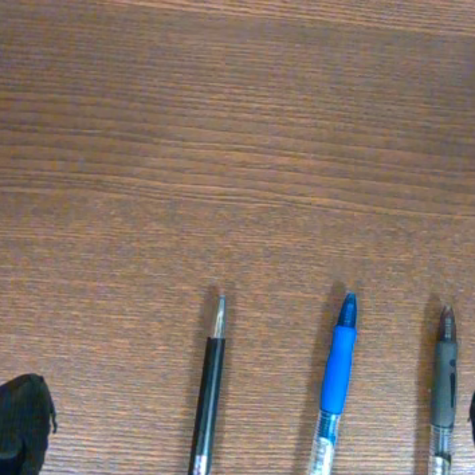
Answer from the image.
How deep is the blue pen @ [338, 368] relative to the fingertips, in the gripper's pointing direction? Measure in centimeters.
9.0 cm from the fingertips.
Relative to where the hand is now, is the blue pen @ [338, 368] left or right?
Right.
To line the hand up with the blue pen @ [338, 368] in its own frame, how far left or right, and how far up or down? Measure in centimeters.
Shift 3.4 cm to the right and 7.3 cm down.
